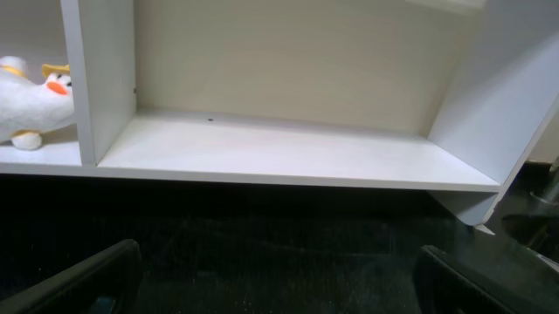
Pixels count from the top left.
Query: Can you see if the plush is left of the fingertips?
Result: Yes.
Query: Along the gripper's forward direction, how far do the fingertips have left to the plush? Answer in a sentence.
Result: Looking down the gripper's axis, the fingertips are behind the plush by 20.2 centimetres.
